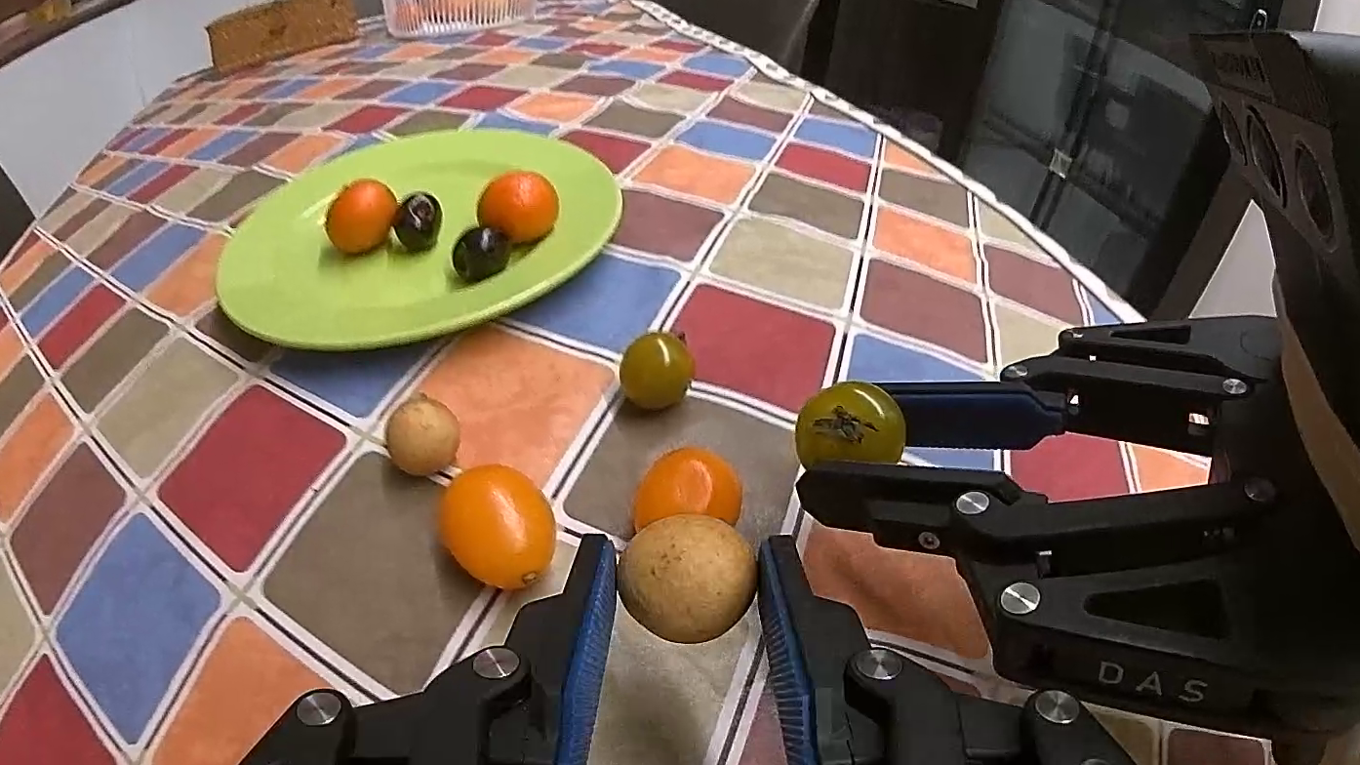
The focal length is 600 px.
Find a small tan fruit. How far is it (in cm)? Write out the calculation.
Position in the image: (684, 575)
Edges: (641, 624), (735, 530)
Size in the image = √((735 - 641)² + (624 - 530)²) = 133 px
Physical size ≈ 2.7 cm
Distance = focal length × physical size / size in the image = 600 × 2.7 / 133 = 12.2 cm
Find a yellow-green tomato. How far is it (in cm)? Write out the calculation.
Position in the image: (852, 421)
Edges: (796, 426), (903, 420)
Size in the image = √((903 - 796)² + (426 - 420)²) = 107 px
Physical size ≈ 2.9 cm
Distance = focal length × physical size / size in the image = 600 × 2.9 / 107 = 16.3 cm
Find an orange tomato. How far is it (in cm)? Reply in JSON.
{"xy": [495, 518], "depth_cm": 15.3}
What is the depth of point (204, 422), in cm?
19.1
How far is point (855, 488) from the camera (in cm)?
13.8
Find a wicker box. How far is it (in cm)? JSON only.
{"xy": [294, 24], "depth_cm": 64.3}
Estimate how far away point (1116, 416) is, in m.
0.13
